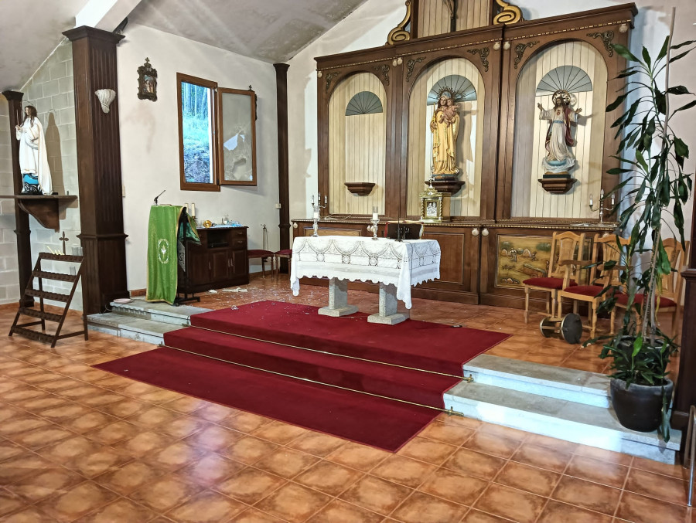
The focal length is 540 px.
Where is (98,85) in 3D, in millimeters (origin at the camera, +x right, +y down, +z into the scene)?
(-2810, -1987, 6137)

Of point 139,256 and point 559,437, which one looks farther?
point 139,256

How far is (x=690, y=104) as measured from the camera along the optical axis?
3062 mm

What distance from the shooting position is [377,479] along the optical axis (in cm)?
285

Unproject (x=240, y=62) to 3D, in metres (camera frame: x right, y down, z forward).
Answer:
(-1.59, -2.93, 8.02)

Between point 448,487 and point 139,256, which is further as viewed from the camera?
point 139,256

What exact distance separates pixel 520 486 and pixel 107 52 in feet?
20.0

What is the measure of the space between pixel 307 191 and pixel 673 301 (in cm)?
558

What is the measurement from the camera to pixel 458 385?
3922 mm

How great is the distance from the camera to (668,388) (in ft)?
10.2

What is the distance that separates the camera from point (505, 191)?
6.63 meters

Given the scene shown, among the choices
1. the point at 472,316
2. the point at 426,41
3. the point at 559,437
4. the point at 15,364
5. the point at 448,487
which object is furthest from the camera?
the point at 426,41

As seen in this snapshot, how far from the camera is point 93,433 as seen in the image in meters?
3.43

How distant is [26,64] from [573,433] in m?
7.03

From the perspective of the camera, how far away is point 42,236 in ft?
22.8

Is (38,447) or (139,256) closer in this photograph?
(38,447)

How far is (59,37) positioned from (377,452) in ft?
19.5

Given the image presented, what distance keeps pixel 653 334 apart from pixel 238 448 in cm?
255

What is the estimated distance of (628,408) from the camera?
3.15m

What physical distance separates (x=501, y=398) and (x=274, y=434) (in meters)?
1.52

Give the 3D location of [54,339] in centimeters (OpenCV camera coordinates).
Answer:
(-288, 77, 535)

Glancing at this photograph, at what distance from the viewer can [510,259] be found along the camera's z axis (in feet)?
20.8

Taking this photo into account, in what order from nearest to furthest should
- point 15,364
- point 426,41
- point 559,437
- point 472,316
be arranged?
point 559,437, point 15,364, point 472,316, point 426,41
